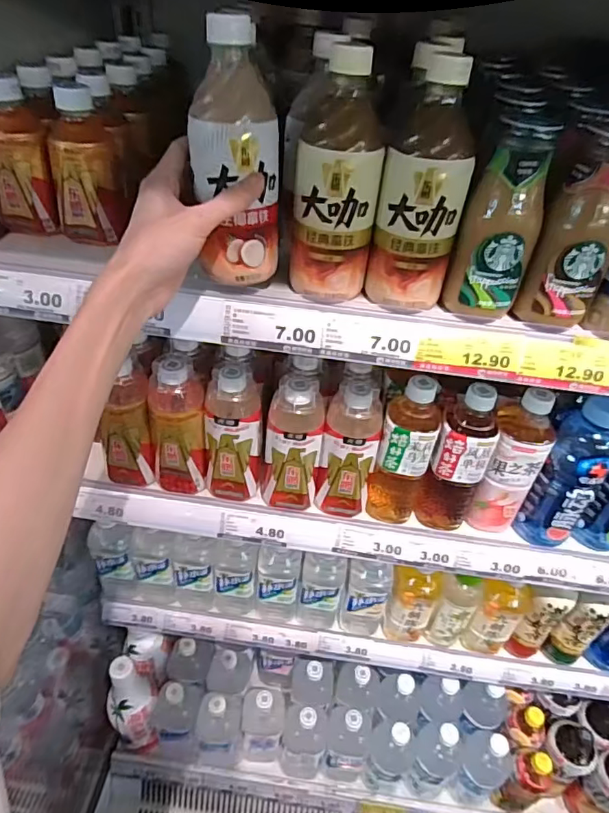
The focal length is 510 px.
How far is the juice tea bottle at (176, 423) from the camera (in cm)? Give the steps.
Opposite edges: (175, 353), (177, 494)
True span: about 16.9 cm
Span in the image = sqrt((177 - 175)^2 + (494 - 353)^2) = 141 px
Depth = focal length * true span / span in the image = 510 * 16.9 / 141 = 61.1 cm
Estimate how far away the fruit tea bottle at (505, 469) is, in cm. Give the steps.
Opposite edges: (537, 388), (494, 532)
True span: about 17.6 cm
Span in the image = sqrt((537 - 494)^2 + (532 - 388)^2) = 150 px
Depth = focal length * true span / span in the image = 510 * 17.6 / 150 = 59.8 cm
